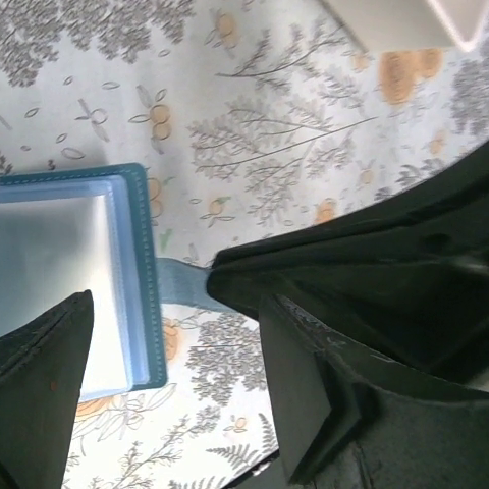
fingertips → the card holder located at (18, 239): 6.9 cm
